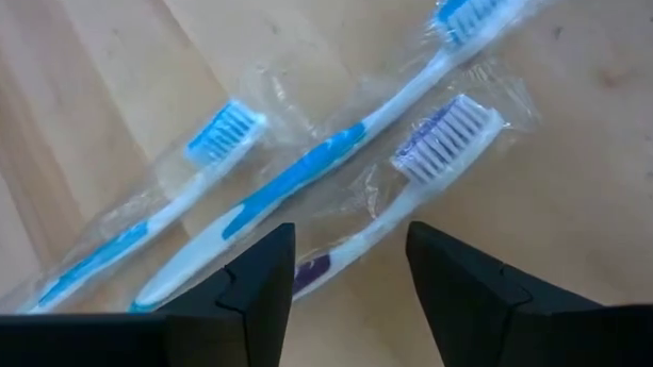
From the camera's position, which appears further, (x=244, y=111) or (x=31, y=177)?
(x=31, y=177)

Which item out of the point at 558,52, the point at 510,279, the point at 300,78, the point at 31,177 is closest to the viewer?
the point at 510,279

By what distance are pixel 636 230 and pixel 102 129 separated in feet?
0.651

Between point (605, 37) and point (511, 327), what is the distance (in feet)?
0.300

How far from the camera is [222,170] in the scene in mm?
133

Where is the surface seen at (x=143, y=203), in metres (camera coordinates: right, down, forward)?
(-0.076, 0.008, 0.143)

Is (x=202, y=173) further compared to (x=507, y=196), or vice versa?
(x=202, y=173)

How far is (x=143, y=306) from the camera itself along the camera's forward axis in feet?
0.446

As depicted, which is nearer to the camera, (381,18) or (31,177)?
(381,18)

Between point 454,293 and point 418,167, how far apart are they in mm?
44

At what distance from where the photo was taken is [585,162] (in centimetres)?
9.8

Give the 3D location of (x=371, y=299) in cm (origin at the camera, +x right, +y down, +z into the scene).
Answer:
(1.4, 3.7, 11.2)

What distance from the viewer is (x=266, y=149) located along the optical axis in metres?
0.128

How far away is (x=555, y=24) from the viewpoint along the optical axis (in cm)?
10.3

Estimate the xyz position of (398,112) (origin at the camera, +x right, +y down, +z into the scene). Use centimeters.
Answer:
(2.4, -2.3, 11.3)

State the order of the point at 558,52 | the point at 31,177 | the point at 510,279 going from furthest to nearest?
1. the point at 31,177
2. the point at 558,52
3. the point at 510,279

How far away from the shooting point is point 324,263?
0.117m

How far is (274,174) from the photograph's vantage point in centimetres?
12.6

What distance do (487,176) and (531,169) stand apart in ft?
0.040

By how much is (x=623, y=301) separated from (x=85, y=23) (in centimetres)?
23.6

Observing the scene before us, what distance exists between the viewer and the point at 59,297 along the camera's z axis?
15.1 cm

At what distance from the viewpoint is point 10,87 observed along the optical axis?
178 mm
